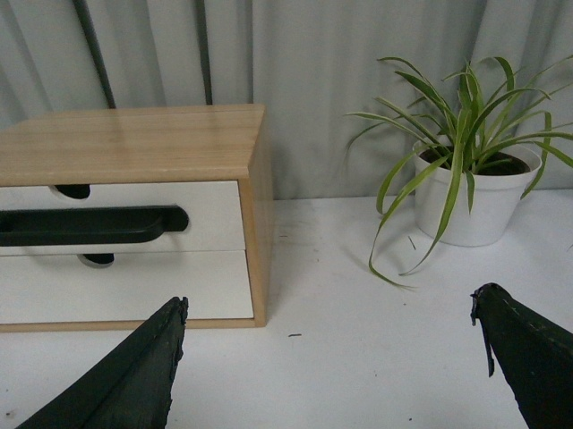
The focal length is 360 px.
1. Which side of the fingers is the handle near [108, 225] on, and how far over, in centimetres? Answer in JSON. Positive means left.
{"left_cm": 17.8}
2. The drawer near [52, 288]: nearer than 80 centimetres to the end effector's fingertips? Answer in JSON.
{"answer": true}
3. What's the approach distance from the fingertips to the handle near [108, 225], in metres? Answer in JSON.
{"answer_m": 0.212}
